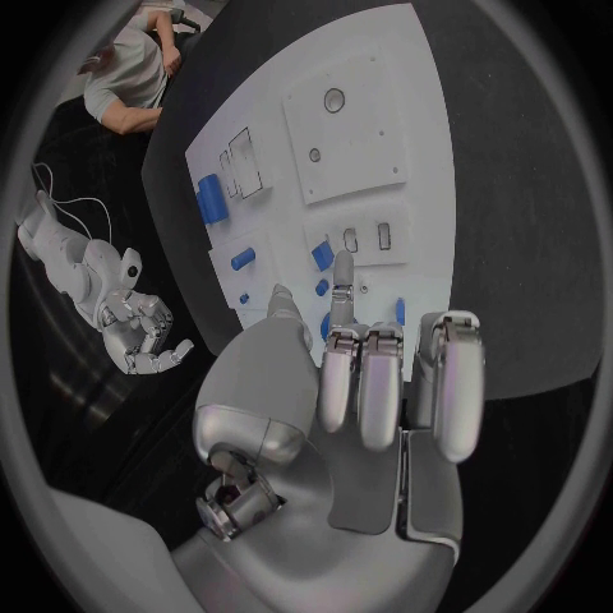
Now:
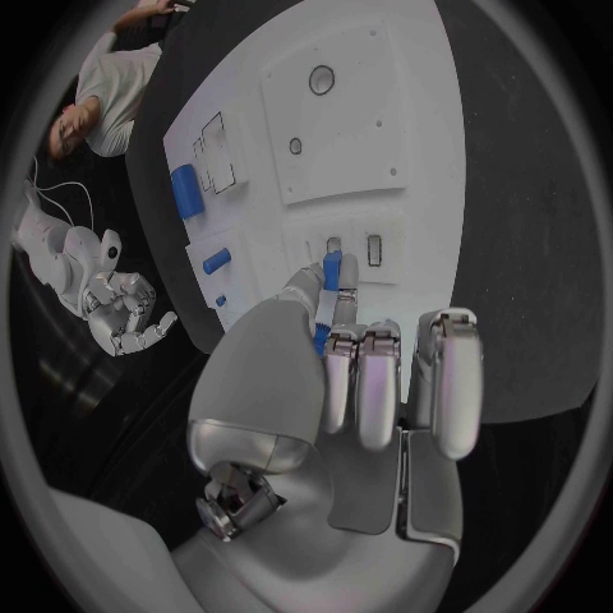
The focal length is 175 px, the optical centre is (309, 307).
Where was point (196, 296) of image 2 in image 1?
[217, 299]
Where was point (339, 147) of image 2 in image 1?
[350, 154]
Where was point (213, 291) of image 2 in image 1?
[236, 291]
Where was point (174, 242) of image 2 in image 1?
[194, 249]
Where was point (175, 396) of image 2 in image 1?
[189, 407]
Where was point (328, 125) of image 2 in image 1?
[341, 137]
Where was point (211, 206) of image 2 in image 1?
[235, 211]
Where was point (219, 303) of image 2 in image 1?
[242, 301]
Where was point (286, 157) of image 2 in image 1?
[307, 164]
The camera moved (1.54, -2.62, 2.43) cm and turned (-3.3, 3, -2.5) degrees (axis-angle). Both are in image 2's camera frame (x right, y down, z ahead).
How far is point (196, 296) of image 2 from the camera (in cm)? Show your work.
In image 1: (217, 299)
Lens distortion: too large to triangulate
Depth ≈ 36.0 cm
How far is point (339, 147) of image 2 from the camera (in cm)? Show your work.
In image 1: (350, 154)
Lens distortion: too large to triangulate
Depth ≈ 11.4 cm
